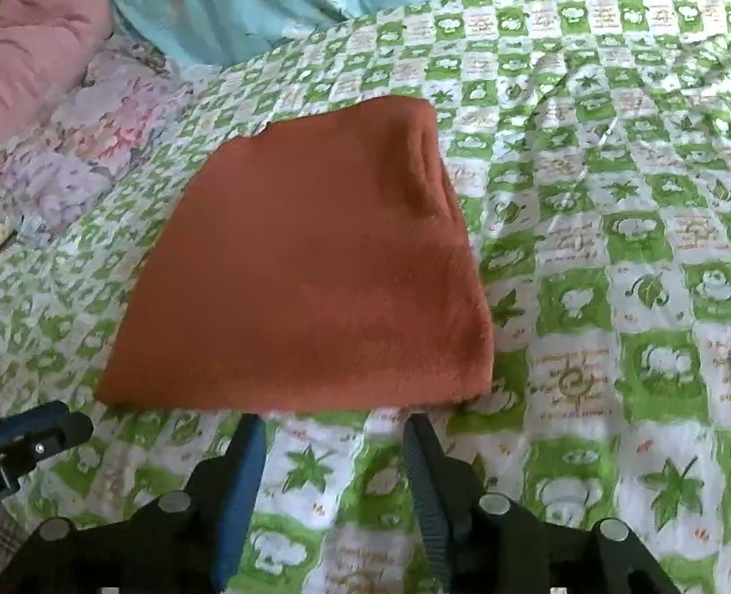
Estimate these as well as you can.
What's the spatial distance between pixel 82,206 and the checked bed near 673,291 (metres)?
I get 0.768 metres.
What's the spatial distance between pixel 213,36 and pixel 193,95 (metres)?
I get 0.122 metres.
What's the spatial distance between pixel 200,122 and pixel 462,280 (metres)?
I get 0.588 metres.
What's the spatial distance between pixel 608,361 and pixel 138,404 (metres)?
I get 0.277 metres.
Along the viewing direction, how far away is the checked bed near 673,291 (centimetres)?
About 17.6 centimetres from the camera.
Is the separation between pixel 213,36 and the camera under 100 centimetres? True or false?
True.
